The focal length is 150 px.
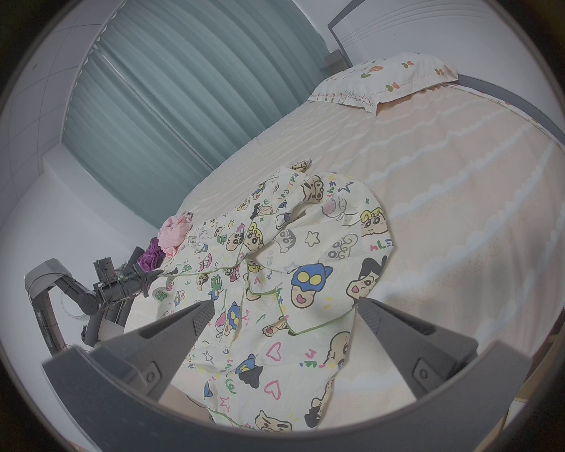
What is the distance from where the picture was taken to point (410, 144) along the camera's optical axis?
0.629ft

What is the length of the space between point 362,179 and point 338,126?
0.270 m

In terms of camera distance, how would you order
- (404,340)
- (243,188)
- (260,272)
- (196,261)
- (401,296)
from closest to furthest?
(404,340) < (401,296) < (260,272) < (196,261) < (243,188)

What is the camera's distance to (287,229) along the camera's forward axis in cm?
23.5

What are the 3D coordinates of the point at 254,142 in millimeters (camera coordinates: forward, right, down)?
(977, -196, -589)

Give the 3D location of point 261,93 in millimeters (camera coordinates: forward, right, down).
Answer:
(1092, -191, -1193)

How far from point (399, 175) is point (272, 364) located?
285 millimetres

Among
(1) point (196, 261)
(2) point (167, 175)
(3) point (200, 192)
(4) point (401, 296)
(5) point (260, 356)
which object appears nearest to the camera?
(4) point (401, 296)

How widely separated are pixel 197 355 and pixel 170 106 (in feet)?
6.214

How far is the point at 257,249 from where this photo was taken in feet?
0.812

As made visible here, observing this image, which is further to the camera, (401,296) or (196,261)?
(196,261)

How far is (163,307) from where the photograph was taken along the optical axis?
0.335m

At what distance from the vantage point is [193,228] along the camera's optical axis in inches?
23.73

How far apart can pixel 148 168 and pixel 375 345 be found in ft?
7.667

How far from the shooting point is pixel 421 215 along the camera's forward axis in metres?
0.134

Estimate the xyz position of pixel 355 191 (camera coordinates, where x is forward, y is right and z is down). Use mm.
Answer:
(183, 94, -45)

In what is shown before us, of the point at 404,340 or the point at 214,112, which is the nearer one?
the point at 404,340

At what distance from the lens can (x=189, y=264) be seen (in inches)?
15.88

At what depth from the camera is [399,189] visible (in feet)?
0.554

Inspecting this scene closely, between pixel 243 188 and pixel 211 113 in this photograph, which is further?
pixel 211 113

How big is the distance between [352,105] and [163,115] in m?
1.751

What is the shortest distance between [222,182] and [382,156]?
0.751m

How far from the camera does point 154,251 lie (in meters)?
0.636
